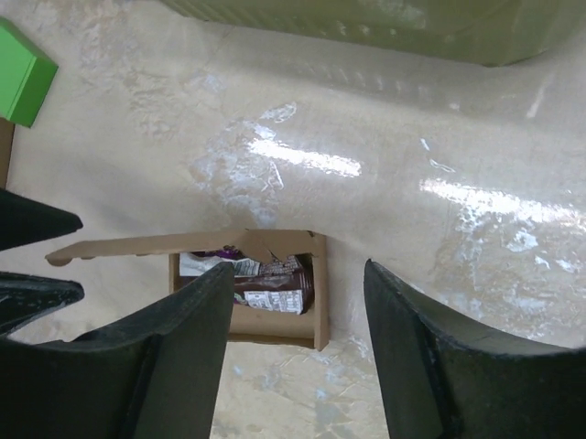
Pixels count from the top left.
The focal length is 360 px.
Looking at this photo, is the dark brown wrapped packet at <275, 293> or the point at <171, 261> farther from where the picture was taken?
It would be the point at <171, 261>.
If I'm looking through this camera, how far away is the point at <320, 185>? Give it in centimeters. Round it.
Somewhere near 28 cm.
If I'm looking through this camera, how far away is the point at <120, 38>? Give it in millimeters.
It's roughly 368 mm from the lens.
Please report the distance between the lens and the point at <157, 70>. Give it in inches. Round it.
I'd estimate 14 in.
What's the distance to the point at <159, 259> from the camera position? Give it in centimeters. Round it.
Around 34 cm.
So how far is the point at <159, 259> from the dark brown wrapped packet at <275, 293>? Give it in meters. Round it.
It's about 0.14 m.
